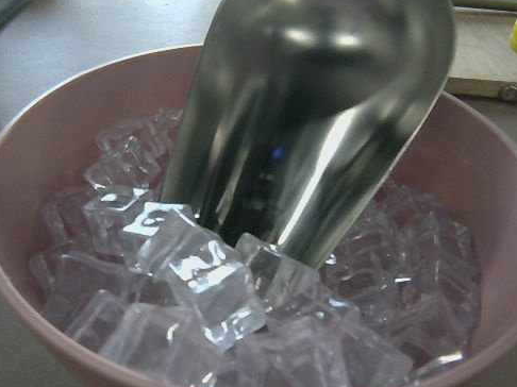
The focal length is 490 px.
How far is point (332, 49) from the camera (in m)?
0.180
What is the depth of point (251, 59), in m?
0.187
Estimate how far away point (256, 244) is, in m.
0.186
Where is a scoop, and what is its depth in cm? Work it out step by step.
Position in the image: (322, 69)
Endpoints: (210, 27), (402, 150)
Span in pixels = √((402 - 210)² + (150 - 27)²) = 228 px
True span ≈ 8.8 cm
Distance = focal length × true span / span in pixels = 490 × 8.8 / 228 = 18.9 cm
